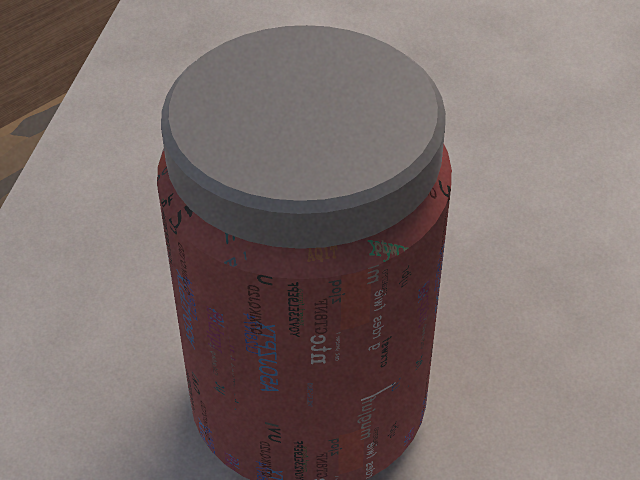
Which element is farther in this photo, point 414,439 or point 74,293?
point 74,293

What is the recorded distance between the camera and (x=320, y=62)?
0.890 feet

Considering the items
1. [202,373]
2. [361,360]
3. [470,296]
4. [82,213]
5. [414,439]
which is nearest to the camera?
[361,360]

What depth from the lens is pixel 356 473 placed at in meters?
0.32

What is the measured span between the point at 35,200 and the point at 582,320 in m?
0.20

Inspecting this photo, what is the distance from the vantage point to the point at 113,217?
40.1cm

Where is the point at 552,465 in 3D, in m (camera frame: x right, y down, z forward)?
(0.069, 0.067, 0.331)

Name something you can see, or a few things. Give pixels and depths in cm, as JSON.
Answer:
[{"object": "jar", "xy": [305, 248], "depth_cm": 25.0}]

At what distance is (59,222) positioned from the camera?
1.311ft

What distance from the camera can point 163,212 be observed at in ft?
0.88

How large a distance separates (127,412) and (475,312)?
0.12 meters

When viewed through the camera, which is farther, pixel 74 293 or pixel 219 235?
pixel 74 293

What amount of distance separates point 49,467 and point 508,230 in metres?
0.18

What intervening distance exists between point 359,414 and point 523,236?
0.415ft

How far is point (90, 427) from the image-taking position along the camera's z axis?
34.0 centimetres

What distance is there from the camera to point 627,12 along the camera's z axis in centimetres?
48.5

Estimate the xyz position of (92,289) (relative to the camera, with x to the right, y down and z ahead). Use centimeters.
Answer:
(-7.7, 1.7, 37.8)

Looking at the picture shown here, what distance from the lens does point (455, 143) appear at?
0.43 metres
